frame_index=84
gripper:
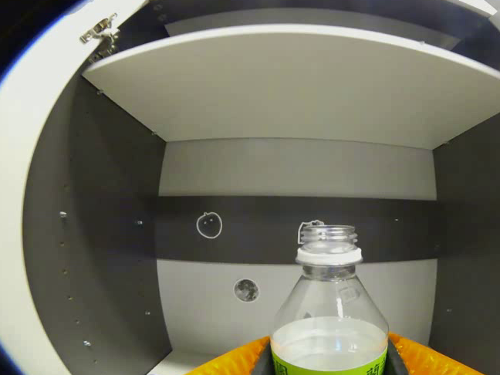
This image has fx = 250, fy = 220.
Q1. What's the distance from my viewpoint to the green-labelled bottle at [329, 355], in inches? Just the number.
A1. 3.1

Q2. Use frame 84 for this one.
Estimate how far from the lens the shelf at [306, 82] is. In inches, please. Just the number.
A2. 10.1

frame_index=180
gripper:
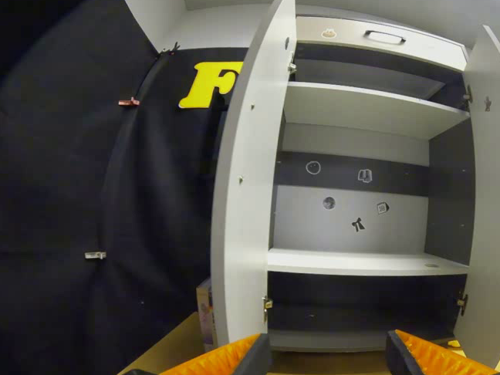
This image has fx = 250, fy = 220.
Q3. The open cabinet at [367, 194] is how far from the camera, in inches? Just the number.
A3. 28.3

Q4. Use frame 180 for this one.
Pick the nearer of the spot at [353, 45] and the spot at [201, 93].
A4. spot at [353, 45]

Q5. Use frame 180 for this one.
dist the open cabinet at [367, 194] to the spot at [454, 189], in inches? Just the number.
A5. 11.0

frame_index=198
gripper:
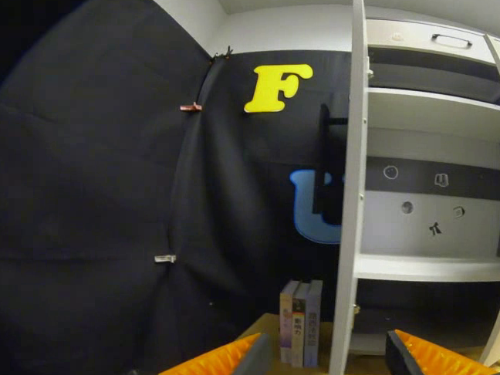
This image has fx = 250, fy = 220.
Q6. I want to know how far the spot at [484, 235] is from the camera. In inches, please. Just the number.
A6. 19.8

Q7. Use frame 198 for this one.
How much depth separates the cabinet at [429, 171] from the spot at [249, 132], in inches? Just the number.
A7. 19.2

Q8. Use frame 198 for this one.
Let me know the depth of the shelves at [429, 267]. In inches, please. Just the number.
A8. 16.8

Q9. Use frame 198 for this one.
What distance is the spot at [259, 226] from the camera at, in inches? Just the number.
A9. 40.1

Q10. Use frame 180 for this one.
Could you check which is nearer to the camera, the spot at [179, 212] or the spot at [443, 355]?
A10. spot at [443, 355]

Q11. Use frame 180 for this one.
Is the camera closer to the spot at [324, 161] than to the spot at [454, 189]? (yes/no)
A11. no

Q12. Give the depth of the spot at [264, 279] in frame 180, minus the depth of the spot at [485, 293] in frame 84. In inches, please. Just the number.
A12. 10.0

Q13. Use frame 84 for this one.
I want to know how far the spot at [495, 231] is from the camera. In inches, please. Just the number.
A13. 7.4

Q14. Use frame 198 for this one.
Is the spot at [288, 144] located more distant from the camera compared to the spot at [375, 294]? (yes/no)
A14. yes

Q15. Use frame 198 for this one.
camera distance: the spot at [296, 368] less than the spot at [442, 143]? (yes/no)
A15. yes

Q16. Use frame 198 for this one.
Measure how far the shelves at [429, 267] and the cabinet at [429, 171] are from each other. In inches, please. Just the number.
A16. 14.9

